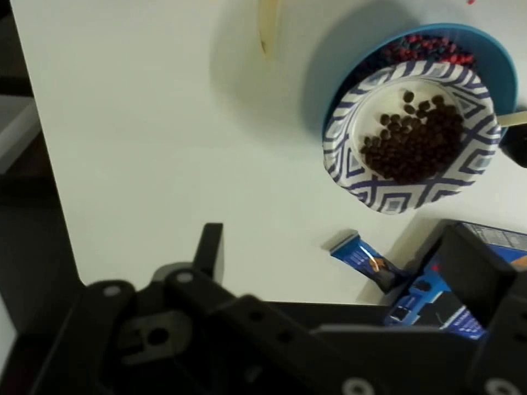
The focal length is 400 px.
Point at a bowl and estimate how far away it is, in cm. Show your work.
Location: (430, 78)
Opposite edges: (324, 161), (493, 109)
Size in pixels = sqrt((493 - 324)^2 + (161 - 109)^2) = 177 px
Physical size: about 15.9 cm
Distance from the camera = focal length * physical size / size in pixels = 400 * 15.9 / 177 = 35.9 cm
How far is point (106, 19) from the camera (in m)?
0.37
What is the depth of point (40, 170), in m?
1.11
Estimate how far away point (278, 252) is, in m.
0.58
